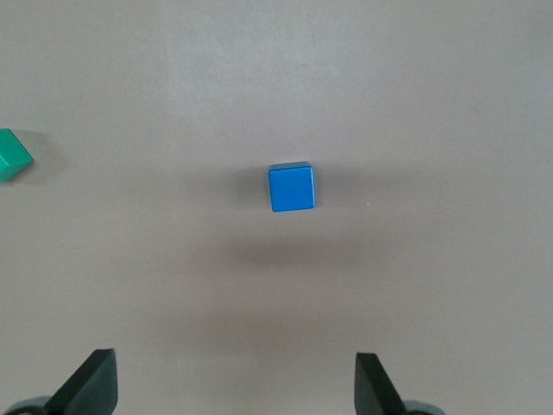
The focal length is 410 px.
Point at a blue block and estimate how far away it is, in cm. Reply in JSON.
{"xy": [292, 184], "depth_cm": 46.2}
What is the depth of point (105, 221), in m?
0.529
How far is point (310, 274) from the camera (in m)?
0.540
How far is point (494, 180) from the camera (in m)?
0.501
